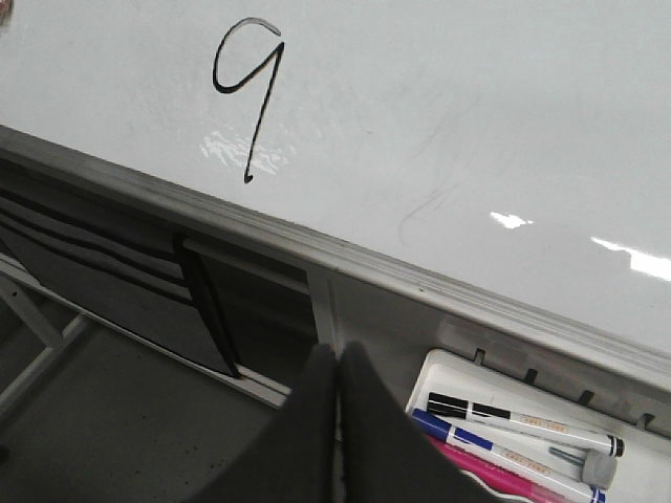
> Q: distance between the surface at (64, 380) and the surface at (556, 388) in millimeters?
1181
> Check: the surface at (195, 371) nearer than 2000 millimetres to camera? (yes/no)
yes
> Is distance camera to the surface at (61, 330) smaller than 600 millimetres? (yes/no)
no
> Tell which is farther away: the surface at (305, 123) or the surface at (236, 423).
surface at (236, 423)
